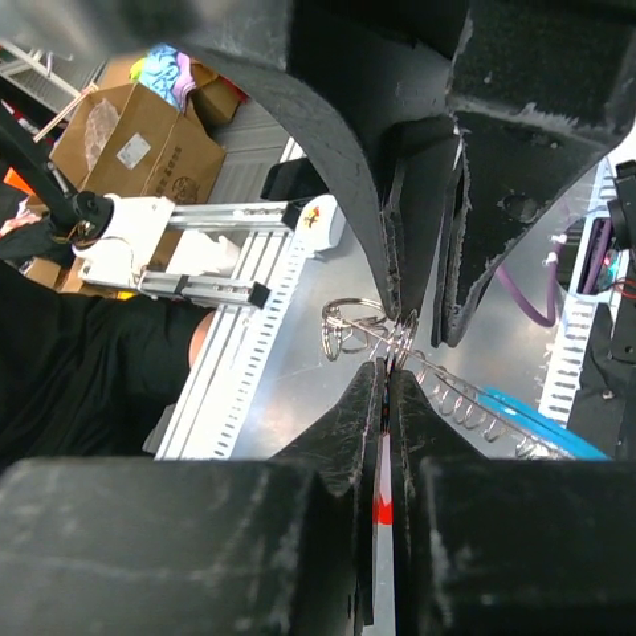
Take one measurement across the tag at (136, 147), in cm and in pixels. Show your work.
Actual size ≈ 13.4 cm
Edge pixels: (122, 164), (145, 139)
Size in the image = √((145 − 122)² + (164 − 139)²) = 34 px
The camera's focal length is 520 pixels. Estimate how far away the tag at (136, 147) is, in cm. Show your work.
Depth = focal length × actual size / size in the image = 520 × 13.4 / 34 = 204.9 cm
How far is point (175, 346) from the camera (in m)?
0.802
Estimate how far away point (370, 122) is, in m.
0.094
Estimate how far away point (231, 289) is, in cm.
67.1
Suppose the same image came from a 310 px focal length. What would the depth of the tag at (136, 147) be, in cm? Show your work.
Depth = focal length × actual size / size in the image = 310 × 13.4 / 34 = 122.2 cm
